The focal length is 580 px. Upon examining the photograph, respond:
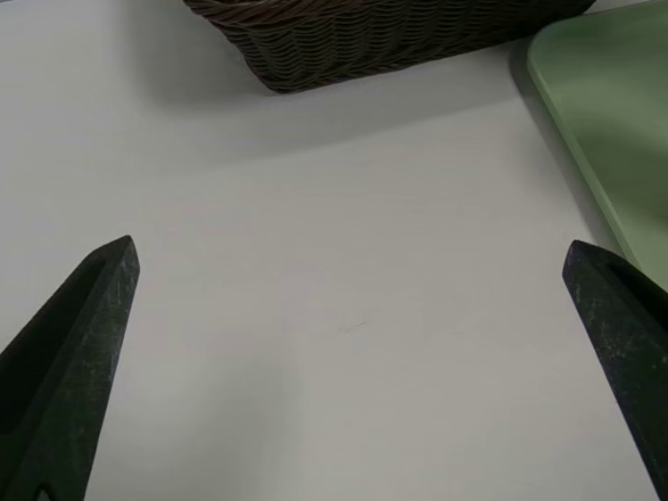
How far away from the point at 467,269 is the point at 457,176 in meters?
0.064

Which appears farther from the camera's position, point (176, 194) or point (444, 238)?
point (176, 194)

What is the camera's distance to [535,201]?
1.114ft

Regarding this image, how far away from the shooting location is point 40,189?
36.9cm

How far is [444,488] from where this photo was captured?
10.49 inches

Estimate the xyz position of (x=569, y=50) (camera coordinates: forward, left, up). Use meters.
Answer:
(0.393, -0.156, 0.132)

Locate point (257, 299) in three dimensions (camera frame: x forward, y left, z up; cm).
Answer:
(32.0, 4.3, -2.7)

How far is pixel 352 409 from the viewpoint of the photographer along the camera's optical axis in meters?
0.287

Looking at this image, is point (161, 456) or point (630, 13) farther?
point (630, 13)

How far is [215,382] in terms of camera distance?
29.8 cm

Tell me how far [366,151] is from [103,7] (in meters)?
0.255

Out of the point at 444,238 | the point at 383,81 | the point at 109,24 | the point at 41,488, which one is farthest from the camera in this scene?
the point at 109,24

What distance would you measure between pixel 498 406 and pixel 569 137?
168 millimetres

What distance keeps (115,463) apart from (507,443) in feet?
0.637

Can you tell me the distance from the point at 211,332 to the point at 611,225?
22.7cm

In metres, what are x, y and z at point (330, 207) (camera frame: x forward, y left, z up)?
(0.347, 0.002, 0.026)

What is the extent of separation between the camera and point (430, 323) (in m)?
0.307

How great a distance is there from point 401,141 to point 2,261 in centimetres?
25.9

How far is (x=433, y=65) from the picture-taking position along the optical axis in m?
0.398

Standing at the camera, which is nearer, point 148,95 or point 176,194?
point 176,194

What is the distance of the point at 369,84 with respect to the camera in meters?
0.394

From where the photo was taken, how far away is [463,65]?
1.300 ft

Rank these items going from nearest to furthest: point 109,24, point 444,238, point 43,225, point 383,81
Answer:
point 444,238 → point 43,225 → point 383,81 → point 109,24
